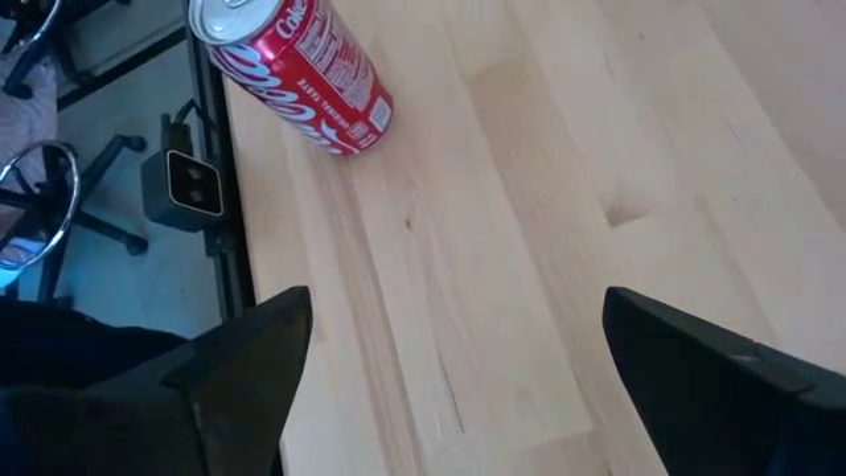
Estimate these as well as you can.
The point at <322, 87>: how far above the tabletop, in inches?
3.0
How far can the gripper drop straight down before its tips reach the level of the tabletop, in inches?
5.7
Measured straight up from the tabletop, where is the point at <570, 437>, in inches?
0.0
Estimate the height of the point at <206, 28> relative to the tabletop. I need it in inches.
4.8
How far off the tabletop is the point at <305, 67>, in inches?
3.6
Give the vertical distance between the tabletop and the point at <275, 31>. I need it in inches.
4.5
